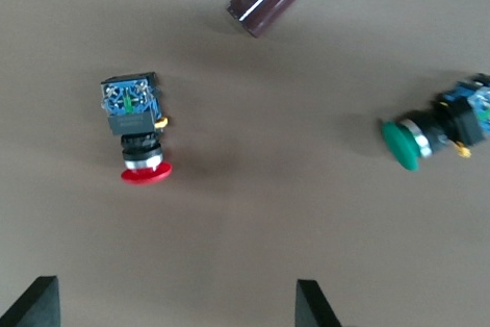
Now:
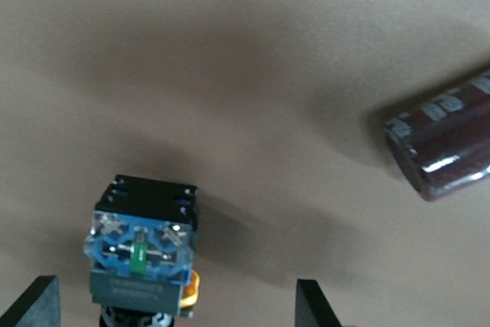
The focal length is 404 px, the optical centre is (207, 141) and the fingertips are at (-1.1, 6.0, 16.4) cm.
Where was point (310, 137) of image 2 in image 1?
[205, 31]
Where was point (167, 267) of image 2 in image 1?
[142, 106]
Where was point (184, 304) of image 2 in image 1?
[158, 126]
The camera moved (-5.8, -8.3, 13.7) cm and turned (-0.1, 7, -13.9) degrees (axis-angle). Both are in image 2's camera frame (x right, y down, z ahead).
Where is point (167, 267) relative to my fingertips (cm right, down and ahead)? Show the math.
In image 1: (142, 106)
Lens distortion: small
Corrected for the turn = (142, 106) rotated by (0.1, -7, 13.9) degrees = (101, 83)
Shift in y = 83 − 267 = -184 px
Pixels from centre = 83 − 141 = -58 px
Depth = (focal length × move down − pixels from centre × move ahead) / shift = (404 × (-8.3) − (-58) × 13.7) / (-184) = (-3353.2 − (-794.6)) / (-184) = -2558.6 / (-184) = 13.9 cm
Right of the camera = (x − centre x) × depth / focal length = (167 − 207) × 13.9 / 404 = -1.4 cm
Down from the camera = (y − centre y) × depth / focal length = (267 − 141) × 13.9 / 404 = 4.3 cm
Offset = (right, down, depth) − fingertips = (-1.4, 4.3, 13.9) − (-1.1, 6.0, 16.4) = (-0.3, -1.7, -2.5) cm
Would closing now pinch that exact spot? no
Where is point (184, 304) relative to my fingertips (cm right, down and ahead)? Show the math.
In image 1: (158, 126)
Lens distortion: small
Corrected for the turn = (158, 126) rotated by (0.1, -7, 13.9) degrees = (113, 107)
Shift in y = 107 − 304 = -197 px
Pixels from centre = 107 − 141 = -34 px
Depth = (focal length × move down − pixels from centre × move ahead) / shift = (404 × (-8.3) − (-34) × 13.7) / (-197) = (-3353.2 − (-465.8)) / (-197) = -2887.4 / (-197) = 14.7 cm
Right of the camera = (x − centre x) × depth / focal length = (184 − 207) × 14.7 / 404 = -0.8 cm
Down from the camera = (y − centre y) × depth / focal length = (304 − 141) × 14.7 / 404 = 5.9 cm
Offset = (right, down, depth) − fingertips = (-0.8, 5.9, 14.7) − (-1.1, 6.0, 16.4) = (0.3, -0.1, -1.7) cm
Would closing now pinch that exact spot? yes
